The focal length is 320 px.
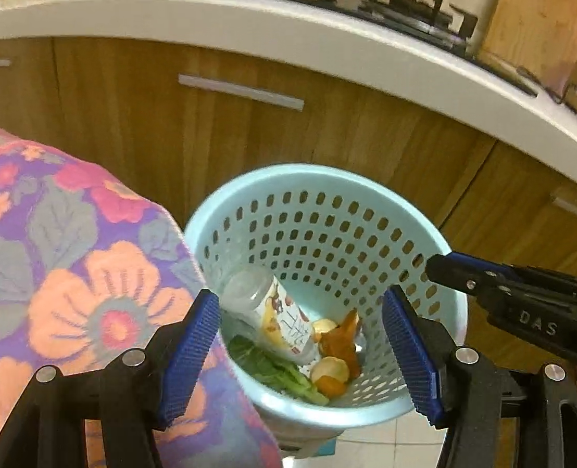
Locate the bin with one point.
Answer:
(438, 312)

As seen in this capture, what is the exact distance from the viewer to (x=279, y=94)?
31.3cm

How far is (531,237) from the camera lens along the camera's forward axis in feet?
1.283

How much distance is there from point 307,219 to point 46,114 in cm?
45.5

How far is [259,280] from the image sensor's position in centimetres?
35.3

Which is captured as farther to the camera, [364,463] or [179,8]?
[364,463]

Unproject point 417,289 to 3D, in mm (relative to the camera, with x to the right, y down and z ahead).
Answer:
(145, 65, 340)

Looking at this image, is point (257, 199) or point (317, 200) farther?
point (317, 200)

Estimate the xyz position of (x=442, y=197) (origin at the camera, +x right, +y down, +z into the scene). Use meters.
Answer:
(0.199, -0.045, 0.378)

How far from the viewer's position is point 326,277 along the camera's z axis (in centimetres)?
46.5

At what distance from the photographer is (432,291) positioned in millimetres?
317

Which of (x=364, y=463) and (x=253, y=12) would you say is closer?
(x=253, y=12)

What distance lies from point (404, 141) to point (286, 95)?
142mm

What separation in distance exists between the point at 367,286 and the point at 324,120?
225 mm

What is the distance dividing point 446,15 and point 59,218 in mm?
609

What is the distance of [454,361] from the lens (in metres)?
0.071

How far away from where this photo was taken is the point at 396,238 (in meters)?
0.364

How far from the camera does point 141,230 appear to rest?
19.3cm
